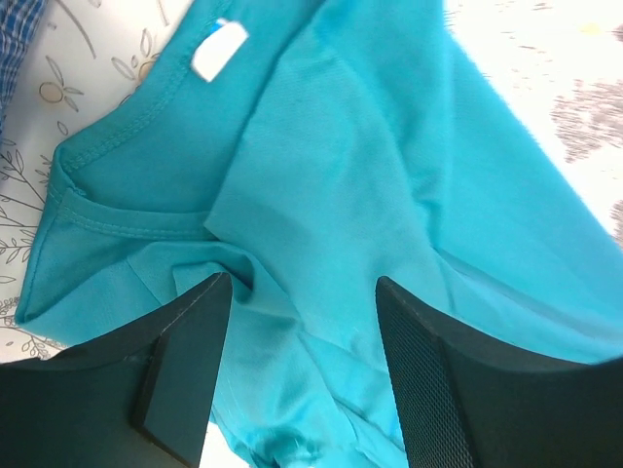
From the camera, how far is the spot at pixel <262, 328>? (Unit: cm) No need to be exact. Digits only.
19
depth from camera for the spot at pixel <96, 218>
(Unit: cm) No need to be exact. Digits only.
17
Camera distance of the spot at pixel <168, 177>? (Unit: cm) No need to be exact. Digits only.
18
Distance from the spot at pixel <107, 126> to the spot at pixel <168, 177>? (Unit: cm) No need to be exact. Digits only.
3
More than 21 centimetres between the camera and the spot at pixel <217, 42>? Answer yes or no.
no
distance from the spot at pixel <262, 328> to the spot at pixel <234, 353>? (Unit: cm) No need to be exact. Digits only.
2
